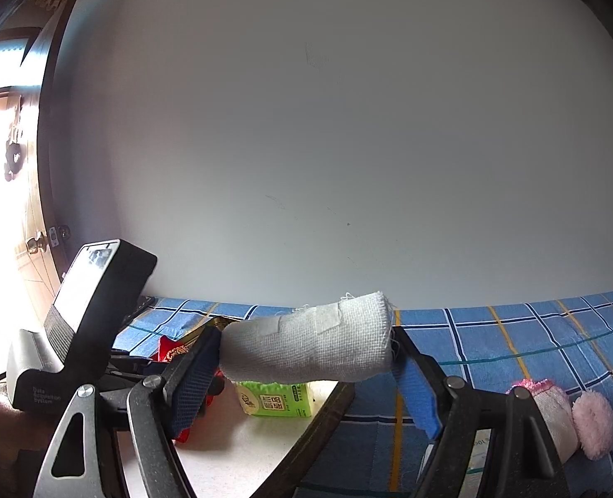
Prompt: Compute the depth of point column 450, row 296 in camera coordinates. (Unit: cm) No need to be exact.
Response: 34 cm

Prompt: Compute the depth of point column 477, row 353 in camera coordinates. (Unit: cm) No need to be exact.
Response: 24 cm

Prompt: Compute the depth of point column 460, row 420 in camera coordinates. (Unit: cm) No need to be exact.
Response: 5 cm

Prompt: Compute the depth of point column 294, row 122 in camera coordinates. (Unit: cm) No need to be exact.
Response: 33 cm

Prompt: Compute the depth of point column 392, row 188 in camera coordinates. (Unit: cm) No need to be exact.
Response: 32 cm

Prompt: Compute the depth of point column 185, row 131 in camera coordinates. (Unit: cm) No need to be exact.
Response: 38 cm

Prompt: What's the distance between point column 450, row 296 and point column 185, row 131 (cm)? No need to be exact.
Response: 51 cm

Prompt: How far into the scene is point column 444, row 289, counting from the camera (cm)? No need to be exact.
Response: 34 cm

